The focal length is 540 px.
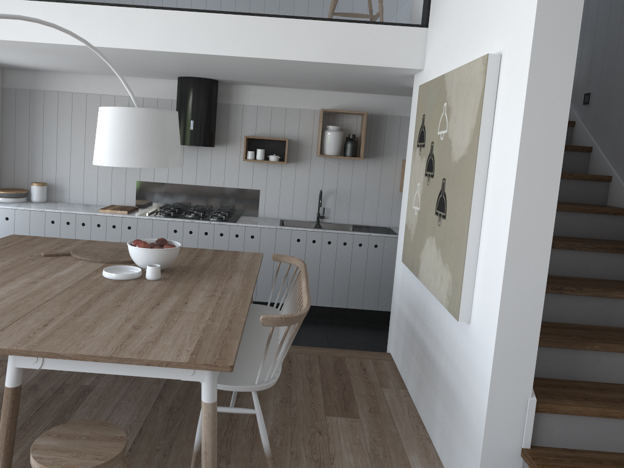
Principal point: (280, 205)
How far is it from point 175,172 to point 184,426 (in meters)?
3.36

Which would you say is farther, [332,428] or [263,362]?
[332,428]

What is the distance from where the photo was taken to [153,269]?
299cm

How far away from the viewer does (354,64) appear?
3810mm

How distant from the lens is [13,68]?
226 inches

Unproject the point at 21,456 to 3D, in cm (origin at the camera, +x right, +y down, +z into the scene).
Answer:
(-123, 119, 256)

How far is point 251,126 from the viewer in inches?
227

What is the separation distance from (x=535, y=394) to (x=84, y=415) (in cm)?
230

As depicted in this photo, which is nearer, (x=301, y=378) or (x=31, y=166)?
(x=301, y=378)

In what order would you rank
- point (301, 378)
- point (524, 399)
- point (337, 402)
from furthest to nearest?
point (301, 378)
point (337, 402)
point (524, 399)

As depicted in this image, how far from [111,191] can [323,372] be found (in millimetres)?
3287

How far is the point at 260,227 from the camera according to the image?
530 centimetres

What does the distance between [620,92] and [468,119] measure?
5.35ft

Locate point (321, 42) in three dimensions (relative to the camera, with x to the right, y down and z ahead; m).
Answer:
(0.28, -1.14, 3.80)

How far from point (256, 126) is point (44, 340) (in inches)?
158

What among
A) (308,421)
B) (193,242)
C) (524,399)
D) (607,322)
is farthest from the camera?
(193,242)

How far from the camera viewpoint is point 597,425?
2.25 m

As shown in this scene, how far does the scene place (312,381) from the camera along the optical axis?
11.8 feet

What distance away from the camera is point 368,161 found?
5.77 m

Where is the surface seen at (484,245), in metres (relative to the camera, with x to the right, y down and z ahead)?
(0.91, 0.18, 2.39)

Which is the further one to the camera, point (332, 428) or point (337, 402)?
point (337, 402)

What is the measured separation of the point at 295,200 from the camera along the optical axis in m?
5.84

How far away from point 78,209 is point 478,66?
14.0 ft
